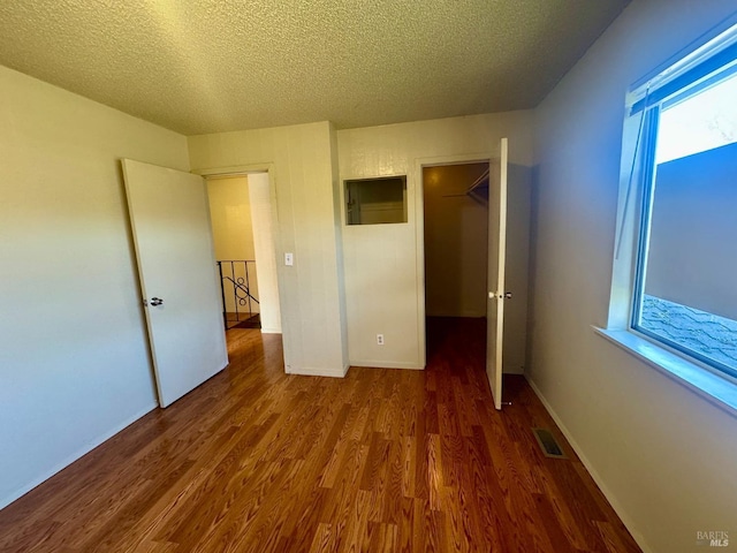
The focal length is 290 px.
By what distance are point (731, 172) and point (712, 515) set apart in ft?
3.58

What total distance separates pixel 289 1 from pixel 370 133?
1.50 metres

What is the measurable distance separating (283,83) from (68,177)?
59.5 inches

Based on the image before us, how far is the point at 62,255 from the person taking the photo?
5.93 ft

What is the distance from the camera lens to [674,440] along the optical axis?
105 cm

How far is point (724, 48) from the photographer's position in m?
0.92

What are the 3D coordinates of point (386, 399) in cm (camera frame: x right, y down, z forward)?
(15, 102, 240)

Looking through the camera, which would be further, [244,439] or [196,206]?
[196,206]

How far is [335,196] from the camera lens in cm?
268

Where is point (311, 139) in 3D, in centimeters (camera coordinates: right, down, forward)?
(-51, -121, 256)

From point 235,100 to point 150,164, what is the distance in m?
0.93

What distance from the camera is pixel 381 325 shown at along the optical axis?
2926 millimetres

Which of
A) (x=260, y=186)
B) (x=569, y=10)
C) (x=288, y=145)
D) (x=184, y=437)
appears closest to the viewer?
(x=569, y=10)

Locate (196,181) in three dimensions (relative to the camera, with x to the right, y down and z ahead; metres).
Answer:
(-1.64, -0.90, 2.74)

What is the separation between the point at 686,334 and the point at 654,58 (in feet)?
3.60

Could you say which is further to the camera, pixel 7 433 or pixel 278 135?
pixel 278 135

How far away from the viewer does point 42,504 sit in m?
1.55

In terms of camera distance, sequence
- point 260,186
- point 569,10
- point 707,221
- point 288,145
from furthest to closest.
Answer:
point 260,186
point 288,145
point 569,10
point 707,221

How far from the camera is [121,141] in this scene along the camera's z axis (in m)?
2.20

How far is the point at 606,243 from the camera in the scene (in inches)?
56.6

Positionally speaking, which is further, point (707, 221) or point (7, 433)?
point (7, 433)

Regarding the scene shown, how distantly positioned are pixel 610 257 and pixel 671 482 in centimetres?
92

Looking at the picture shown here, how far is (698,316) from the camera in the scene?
3.50 ft
